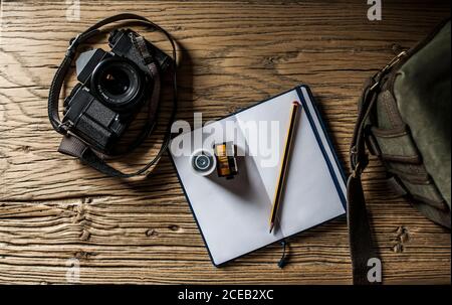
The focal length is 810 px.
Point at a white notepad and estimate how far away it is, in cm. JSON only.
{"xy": [256, 182], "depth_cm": 102.9}
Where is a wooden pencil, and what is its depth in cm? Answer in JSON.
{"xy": [284, 164], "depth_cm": 102.5}
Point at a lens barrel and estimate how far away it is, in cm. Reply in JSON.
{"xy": [119, 83], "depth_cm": 100.2}
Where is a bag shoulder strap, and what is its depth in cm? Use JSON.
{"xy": [355, 182], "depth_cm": 98.8}
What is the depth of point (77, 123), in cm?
100.0
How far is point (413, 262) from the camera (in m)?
1.023
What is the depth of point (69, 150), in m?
1.020
